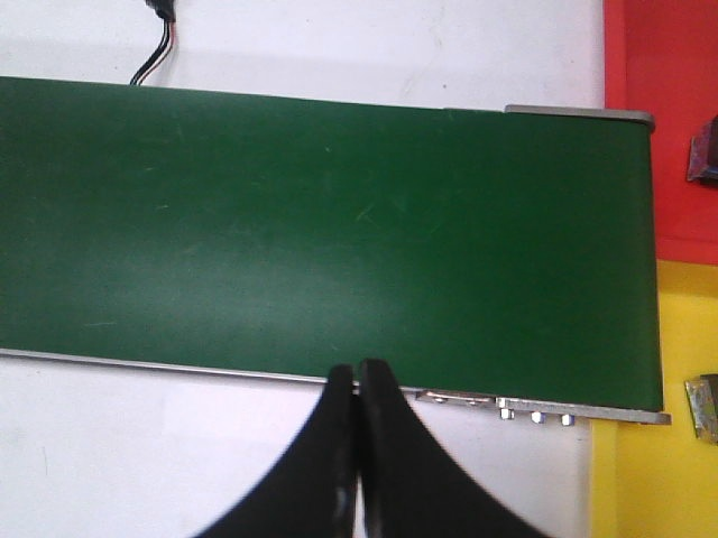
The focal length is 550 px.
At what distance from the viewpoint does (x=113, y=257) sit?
0.922 feet

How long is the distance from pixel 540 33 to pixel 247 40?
0.679 feet

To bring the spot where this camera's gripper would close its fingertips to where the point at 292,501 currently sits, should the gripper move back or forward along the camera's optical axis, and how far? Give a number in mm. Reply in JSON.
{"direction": "back", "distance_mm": 49}

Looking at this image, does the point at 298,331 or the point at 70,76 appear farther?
the point at 70,76

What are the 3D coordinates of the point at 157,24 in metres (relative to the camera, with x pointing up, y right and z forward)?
(0.167, -0.142, 0.401)

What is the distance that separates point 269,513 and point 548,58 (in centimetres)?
38.8

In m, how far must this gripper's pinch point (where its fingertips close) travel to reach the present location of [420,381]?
0.149

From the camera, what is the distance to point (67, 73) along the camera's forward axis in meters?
0.394

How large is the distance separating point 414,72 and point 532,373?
0.742ft

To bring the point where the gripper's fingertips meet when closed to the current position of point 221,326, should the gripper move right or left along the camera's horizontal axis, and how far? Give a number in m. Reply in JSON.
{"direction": "left", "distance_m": 0.068}

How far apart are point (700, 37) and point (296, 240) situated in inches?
12.66

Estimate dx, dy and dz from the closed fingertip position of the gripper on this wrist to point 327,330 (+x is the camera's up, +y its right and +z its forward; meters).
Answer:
(-0.004, -0.017, 0.152)

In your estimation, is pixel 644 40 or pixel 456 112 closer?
pixel 456 112

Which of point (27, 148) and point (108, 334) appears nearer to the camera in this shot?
point (108, 334)

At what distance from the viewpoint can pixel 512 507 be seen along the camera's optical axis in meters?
0.308

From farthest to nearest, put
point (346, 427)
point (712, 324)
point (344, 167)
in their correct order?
point (712, 324)
point (344, 167)
point (346, 427)

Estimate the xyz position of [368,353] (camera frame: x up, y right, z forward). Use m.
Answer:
(-0.047, 0.006, 0.265)

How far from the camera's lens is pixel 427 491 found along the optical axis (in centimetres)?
7.0

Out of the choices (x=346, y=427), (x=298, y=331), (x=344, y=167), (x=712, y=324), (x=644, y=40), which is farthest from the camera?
(x=644, y=40)

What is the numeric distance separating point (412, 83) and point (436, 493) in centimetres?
34.9

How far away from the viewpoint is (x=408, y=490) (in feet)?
0.229

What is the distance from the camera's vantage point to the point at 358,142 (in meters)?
0.294

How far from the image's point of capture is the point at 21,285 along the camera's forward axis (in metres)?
0.278

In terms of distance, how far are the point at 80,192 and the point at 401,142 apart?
0.170 metres

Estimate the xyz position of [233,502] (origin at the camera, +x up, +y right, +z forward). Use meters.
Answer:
(-0.139, -0.068, 0.314)

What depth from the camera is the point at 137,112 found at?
302 millimetres

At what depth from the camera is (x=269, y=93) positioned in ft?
1.263
